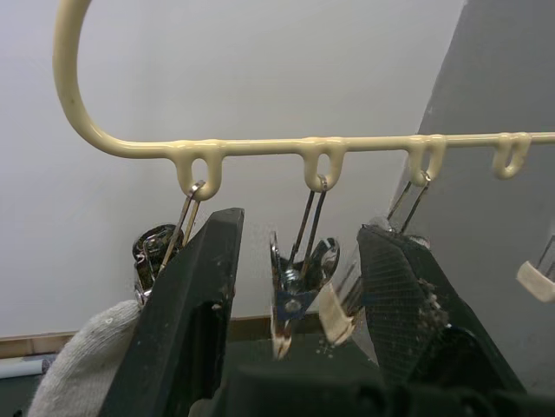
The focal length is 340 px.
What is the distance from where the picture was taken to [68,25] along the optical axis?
78mm

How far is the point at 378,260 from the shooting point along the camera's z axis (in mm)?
91

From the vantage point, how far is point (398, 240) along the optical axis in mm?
86

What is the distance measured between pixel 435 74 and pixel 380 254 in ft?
2.94

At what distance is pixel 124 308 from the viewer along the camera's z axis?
0.367 feet

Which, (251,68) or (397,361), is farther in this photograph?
(251,68)

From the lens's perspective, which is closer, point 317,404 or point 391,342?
point 317,404

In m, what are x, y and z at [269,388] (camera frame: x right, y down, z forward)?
(-0.001, 0.023, 0.044)

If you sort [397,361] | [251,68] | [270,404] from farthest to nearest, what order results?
1. [251,68]
2. [397,361]
3. [270,404]

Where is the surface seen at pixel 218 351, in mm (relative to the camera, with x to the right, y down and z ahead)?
(-11, 28, 68)

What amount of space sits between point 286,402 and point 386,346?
4.4cm

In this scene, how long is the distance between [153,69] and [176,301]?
0.68 metres

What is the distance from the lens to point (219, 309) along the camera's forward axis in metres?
0.06

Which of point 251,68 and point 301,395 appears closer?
point 301,395

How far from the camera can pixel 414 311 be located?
0.230 ft

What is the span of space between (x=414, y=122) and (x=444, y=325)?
918 mm

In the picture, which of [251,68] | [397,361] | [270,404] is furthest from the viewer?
[251,68]

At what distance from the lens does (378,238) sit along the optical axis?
0.308 feet

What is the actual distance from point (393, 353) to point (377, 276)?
0.065 feet

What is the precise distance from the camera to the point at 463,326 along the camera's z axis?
2.44 inches

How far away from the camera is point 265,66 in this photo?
696mm

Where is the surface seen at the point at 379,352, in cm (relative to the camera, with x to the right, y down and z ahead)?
(2.5, 3.5, 8.2)
